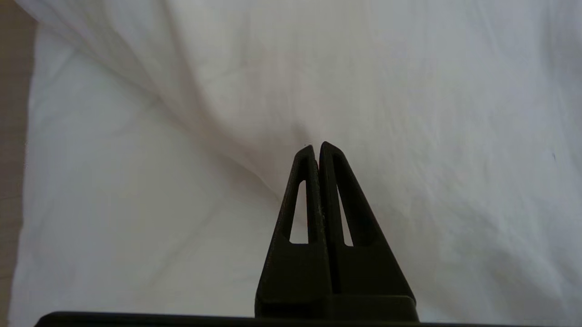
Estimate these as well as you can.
Checking: how far is point (174, 254) from my camera right now? In centimeters, please. Number only.
Answer: 21.9
Checking: how far is point (184, 257) from my camera right now? In centimeters, please. Number only.
Answer: 21.9
Checking: how far is point (53, 170) from my camera right now? In centimeters, please. Number only.
Answer: 24.4
Checking: how far is point (32, 301) from my camera right now? In centimeters, please. Number only.
Answer: 21.6
Checking: how far is point (247, 292) from my camera right now? In centimeters, please. Number only.
Answer: 21.4
Checking: how far is point (70, 114) from my camera right now? In centimeters, please. Number only.
Answer: 26.1
What depth would a depth sensor at the camera report for point (91, 61)? In centimeters, please. Number only.
Answer: 27.7
Report the point-to-point distance between point (70, 114) and point (91, 61). In centimeters, please. Number only.
Answer: 5.5
